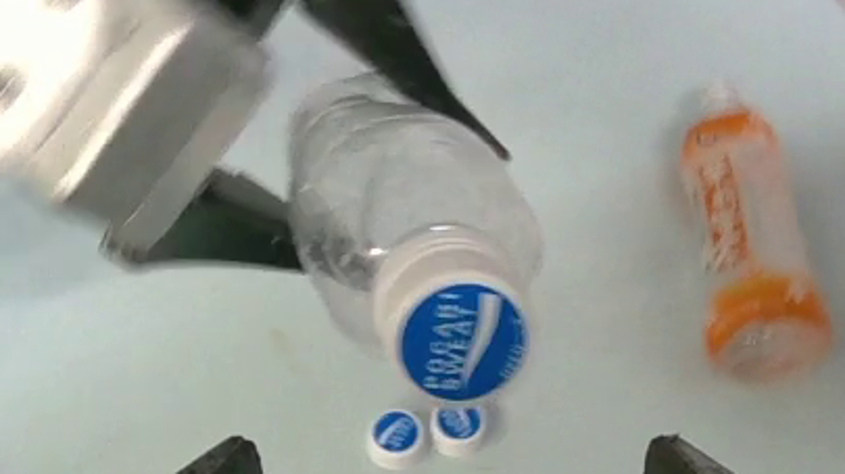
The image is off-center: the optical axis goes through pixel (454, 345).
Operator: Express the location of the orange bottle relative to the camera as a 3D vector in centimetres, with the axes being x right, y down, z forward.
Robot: (16.8, -1.1, 47.9)
